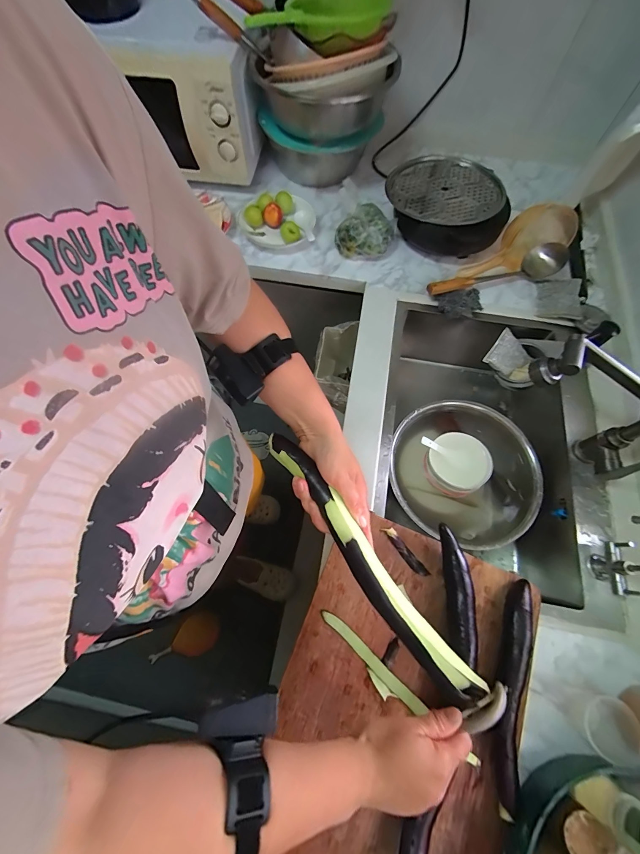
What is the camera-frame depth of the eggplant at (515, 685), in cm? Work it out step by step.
Edge pixels: (524, 579), (501, 816)
Physical size across the line of sight ≈ 35.1 cm
Apparent size = √((524 - 501)² + (816 - 579)²) = 238 px
Focal length ≈ 330 px
Distance = focal length · physical size / apparent size = 330 · 35.1 / 238 = 48.7 cm
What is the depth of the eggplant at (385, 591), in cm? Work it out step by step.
Edge pixels: (270, 440), (476, 704)
Physical size across the line of sight ≈ 39.6 cm
Apparent size = √((476 - 270)² + (704 - 440)²) = 335 px
Distance = focal length · physical size / apparent size = 330 · 39.6 / 335 = 39.0 cm
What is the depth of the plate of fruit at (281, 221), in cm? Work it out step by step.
Edge pixels: (237, 220), (316, 220)
Physical size across the line of sight ≈ 20.7 cm
Apparent size = 316 - 237 = 79 px
Distance = focal length · physical size / apparent size = 330 · 20.7 / 79 = 86.5 cm
